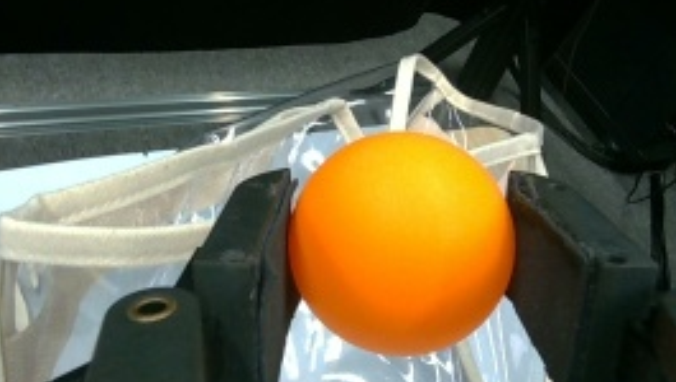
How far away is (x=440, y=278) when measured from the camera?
8.1 cm

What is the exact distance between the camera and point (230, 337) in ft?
0.236

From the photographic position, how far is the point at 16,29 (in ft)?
3.846

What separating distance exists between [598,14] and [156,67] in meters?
1.122

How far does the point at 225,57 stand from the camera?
1409 millimetres

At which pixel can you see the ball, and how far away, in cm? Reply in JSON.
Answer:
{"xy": [401, 243], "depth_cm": 8.1}

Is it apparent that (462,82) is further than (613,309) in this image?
Yes

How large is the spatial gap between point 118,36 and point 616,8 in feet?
3.965

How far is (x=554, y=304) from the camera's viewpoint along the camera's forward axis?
0.078m

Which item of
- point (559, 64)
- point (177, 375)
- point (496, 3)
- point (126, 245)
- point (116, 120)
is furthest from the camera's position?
point (559, 64)

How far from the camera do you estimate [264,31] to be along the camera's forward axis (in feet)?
4.454

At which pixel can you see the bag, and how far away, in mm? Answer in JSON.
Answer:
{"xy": [131, 261], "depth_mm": 135}

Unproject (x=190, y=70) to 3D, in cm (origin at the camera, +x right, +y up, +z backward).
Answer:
(-36.1, 29.7, -136.0)

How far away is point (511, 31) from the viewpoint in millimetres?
1397

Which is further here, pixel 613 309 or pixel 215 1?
pixel 215 1

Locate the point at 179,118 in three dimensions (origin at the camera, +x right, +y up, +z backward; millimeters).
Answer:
(-364, 168, -1286)

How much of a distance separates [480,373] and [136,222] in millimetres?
248

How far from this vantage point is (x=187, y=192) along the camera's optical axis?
0.194 m

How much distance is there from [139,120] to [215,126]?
16.8 centimetres
